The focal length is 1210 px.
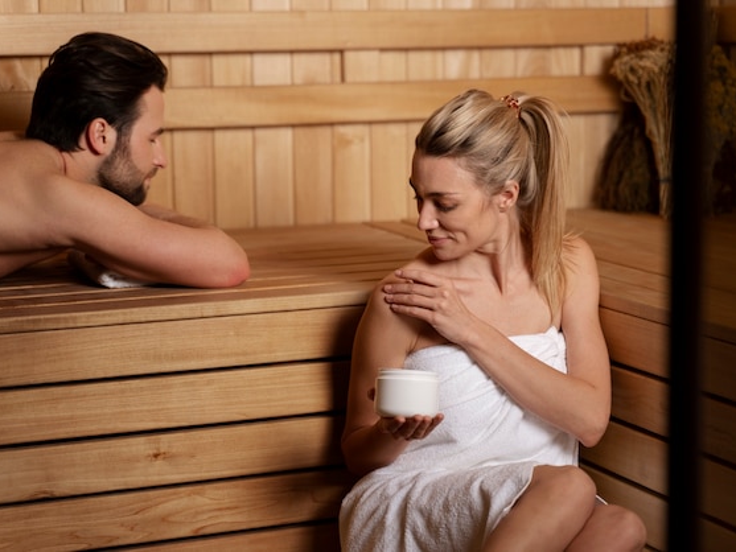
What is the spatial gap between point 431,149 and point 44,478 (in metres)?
0.86

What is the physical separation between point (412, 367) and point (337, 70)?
1.41m

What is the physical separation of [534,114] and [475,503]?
0.63 metres

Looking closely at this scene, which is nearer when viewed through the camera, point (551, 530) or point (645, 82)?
point (551, 530)

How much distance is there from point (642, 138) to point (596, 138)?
19cm

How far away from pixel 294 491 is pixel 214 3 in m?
1.38

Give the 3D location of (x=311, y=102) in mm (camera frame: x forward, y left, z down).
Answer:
(3146, 147, -450)

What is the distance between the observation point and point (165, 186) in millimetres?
3076

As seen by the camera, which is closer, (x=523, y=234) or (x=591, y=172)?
(x=523, y=234)

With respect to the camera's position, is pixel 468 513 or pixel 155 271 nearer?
pixel 468 513

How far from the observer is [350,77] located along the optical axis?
3.20 m

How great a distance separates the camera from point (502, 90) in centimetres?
333

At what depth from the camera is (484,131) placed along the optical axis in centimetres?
191

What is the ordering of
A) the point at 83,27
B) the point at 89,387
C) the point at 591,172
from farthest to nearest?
the point at 591,172 > the point at 83,27 > the point at 89,387

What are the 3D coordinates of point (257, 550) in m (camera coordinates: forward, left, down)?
(2.20, 0.20, 0.50)

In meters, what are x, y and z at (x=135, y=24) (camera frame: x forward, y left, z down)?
(2.95, 0.57, -0.61)

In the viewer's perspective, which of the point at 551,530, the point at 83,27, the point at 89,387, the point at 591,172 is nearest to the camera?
the point at 551,530

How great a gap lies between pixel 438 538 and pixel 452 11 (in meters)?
1.79

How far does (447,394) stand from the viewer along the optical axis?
77.0 inches

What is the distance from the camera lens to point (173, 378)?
2.12m

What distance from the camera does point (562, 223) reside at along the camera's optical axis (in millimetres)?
2031

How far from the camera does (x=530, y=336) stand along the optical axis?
201cm

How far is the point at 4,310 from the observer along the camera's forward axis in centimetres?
206
